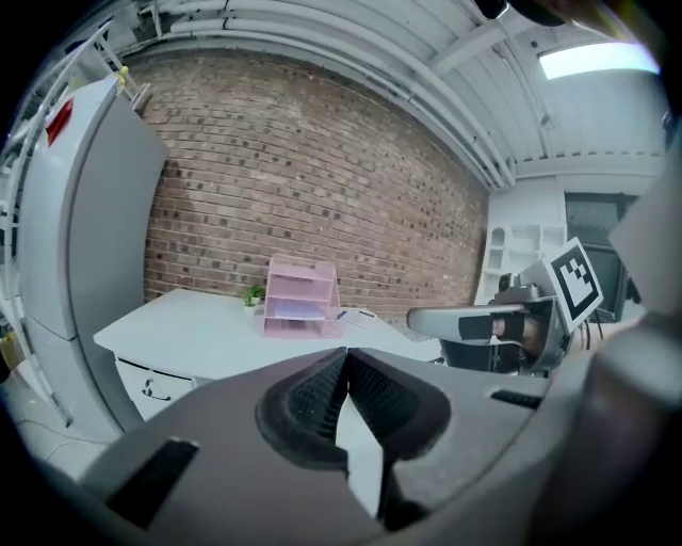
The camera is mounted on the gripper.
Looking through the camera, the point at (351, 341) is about 0.630 metres away.
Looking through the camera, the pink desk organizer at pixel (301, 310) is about 0.603 metres away.
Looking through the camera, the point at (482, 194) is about 1.776 metres away.
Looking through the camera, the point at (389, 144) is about 1.052 metres away.
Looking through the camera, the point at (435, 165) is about 1.288 metres away.
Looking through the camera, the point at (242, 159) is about 0.703 metres away.
